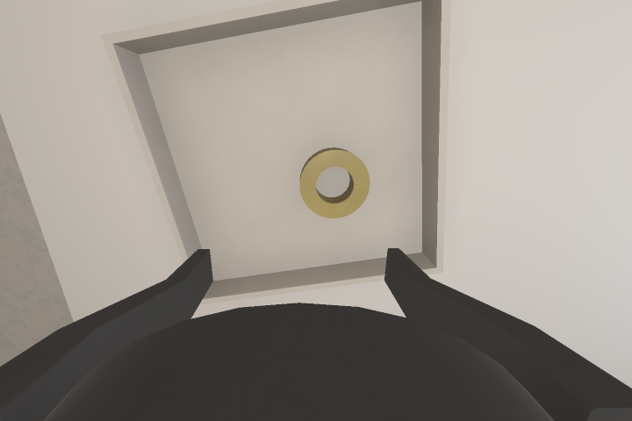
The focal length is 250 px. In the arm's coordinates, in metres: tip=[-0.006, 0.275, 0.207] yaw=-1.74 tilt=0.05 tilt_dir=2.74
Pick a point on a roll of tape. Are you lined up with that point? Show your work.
Roll of tape: at (346, 198)
Spot straight below the gripper: (300, 195)
Error right in the image ≈ 0.039 m
Error up in the image ≈ 0.002 m
Image right, in the arm's axes = (cos(yaw), sin(yaw)) = (cos(-1.74), sin(-1.74)) = (-0.168, -0.986)
Image up, in the arm's axes = (-sin(yaw), cos(yaw)) = (0.986, -0.168)
Move = error right · image right + error up · image up = 0.039 · (-0.168, -0.986) + 0.002 · (0.986, -0.168) = (-0.005, -0.039) m
Target = tip + move = (-0.006, 0.275) + (-0.005, -0.039) = (-0.011, 0.236) m
Distance to move = √((-0.005)² + (-0.039)²) = 0.039 m
Lined up (within 0.02 m)? 0.039 ≥ 0.02, so no
